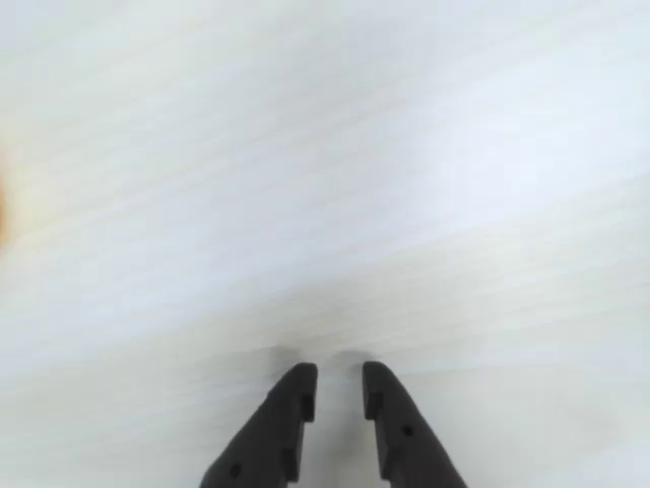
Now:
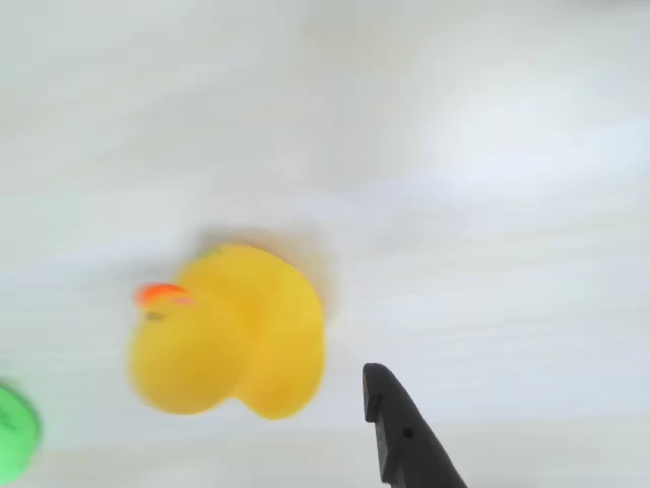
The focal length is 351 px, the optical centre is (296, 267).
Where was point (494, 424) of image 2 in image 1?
[278, 312]
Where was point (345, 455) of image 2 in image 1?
[132, 382]
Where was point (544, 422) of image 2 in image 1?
[329, 300]
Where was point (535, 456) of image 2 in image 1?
[329, 345]
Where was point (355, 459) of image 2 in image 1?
[142, 383]
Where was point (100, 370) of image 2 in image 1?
out of view
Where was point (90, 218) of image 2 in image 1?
out of view
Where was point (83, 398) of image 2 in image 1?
out of view
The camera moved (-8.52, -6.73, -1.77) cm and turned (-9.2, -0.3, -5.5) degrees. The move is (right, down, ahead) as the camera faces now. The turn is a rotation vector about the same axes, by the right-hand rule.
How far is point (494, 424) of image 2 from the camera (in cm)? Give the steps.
Same point in image 1: (278, 312)
Lens distortion: small
With the camera's turn undone = (278, 312) rotated by (9.2, 0.3, 5.5) degrees = (278, 254)
Parallax in x = 278 − 494 = -216 px
Pixels from centre = 278 − 296 = -18 px
Depth = (focal length × move right − pixels from centre × move ahead) ÷ parallax = (351 × (-8.52) − (-18) × (-1.77)) ÷ (-216) = (-2990.52 − 31.86) ÷ (-216) = -3022.38 ÷ (-216) = 14.0 cm
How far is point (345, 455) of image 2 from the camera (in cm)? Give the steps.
Same point in image 1: (132, 382)
Lens distortion: small
With the camera's turn undone = (132, 382) rotated by (9.2, 0.3, 5.5) degrees = (133, 307)
Parallax in x = 133 − 345 = -212 px
Pixels from centre = 133 − 296 = -163 px
Depth = (focal length × move right − pixels from centre × move ahead) ÷ parallax = (351 × (-8.52) − (-163) × (-1.77)) ÷ (-212) = (-2990.52 − 288.51) ÷ (-212) = -3279.03 ÷ (-212) = 15.5 cm
